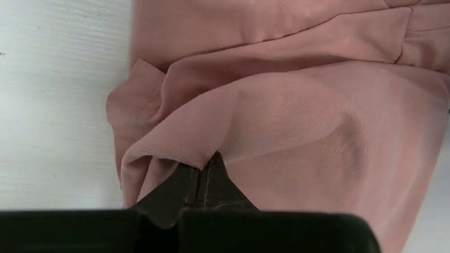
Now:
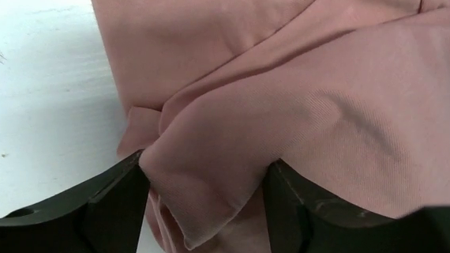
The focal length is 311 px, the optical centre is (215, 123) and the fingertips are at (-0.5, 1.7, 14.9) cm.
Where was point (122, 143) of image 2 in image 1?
[118, 90]
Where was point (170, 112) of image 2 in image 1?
[174, 77]
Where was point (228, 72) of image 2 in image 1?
[234, 56]
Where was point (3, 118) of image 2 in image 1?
[12, 19]
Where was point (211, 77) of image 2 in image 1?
[218, 54]
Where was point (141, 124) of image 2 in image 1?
[142, 79]
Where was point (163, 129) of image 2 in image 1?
[164, 91]
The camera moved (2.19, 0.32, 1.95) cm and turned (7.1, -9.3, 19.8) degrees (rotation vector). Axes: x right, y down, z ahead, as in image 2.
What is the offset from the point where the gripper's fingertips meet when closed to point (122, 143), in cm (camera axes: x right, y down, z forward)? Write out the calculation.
Match in image 1: (118, 90)
Lens distortion: small
Without the rotation = (118, 90) rotated by (-7.1, 9.3, -19.8) degrees = (172, 154)
Parallax in x = 172 - 122 = 50 px
Pixels from centre = 172 - 215 = -43 px
Depth = (focal length × move right - pixels from centre × move ahead) / parallax = (311 × 2.19 - (-43) × 1.95) / 50 = (681.09 - (-83.85)) / 50 = 764.94 / 50 = 15.3 cm
Right of the camera = (x - centre x) × depth / focal length = (122 - 215) × 15.3 / 311 = -4.6 cm
Down from the camera = (y - centre y) × depth / focal length = (143 - 123) × 15.3 / 311 = 1.0 cm
Offset = (right, down, depth) - fingertips = (-4.6, 1.0, 15.3) - (-0.5, 1.7, 14.9) = (-4.1, -0.7, 0.4) cm
Between the fingers? maybe
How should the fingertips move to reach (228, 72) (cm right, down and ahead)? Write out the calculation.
Match in image 1: (234, 56)
Lens distortion: small
Without the rotation = (234, 56) rotated by (-7.1, 9.3, -19.8) degrees = (266, 83)
Parallax in x = 266 - 228 = 38 px
Pixels from centre = 266 - 215 = 51 px
Depth = (focal length × move right - pixels from centre × move ahead) / parallax = (311 × 2.19 - 51 × 1.95) / 38 = (681.09 - 99.45) / 38 = 581.64 / 38 = 15.3 cm
Right of the camera = (x - centre x) × depth / focal length = (228 - 215) × 15.3 / 311 = 0.6 cm
Down from the camera = (y - centre y) × depth / focal length = (72 - 123) × 15.3 / 311 = -2.5 cm
Offset = (right, down, depth) - fingertips = (0.6, -2.5, 15.3) - (-0.5, 1.7, 14.9) = (1.1, -4.2, 0.4) cm
Between the fingers? no
